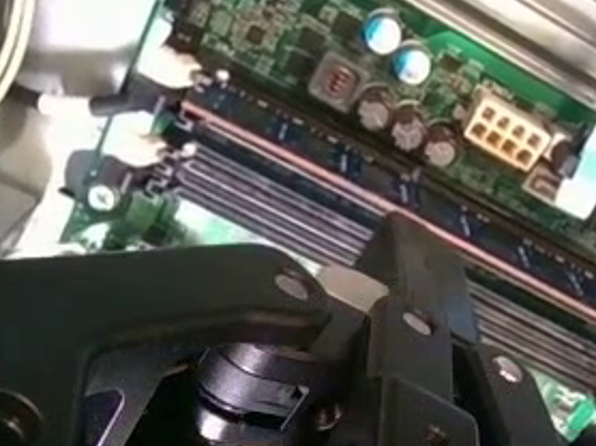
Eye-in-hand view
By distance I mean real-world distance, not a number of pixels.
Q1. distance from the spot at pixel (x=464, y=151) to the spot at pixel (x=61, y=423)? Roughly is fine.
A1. Roughly 15cm.

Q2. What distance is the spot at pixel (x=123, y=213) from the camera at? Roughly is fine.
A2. Roughly 23cm.

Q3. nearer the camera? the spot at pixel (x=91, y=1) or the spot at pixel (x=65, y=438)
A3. The spot at pixel (x=65, y=438).

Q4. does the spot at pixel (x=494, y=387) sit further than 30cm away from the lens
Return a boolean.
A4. False

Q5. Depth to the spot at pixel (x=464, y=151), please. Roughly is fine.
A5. Roughly 21cm.

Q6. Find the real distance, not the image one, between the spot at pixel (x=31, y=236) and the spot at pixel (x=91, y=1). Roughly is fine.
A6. Roughly 6cm.

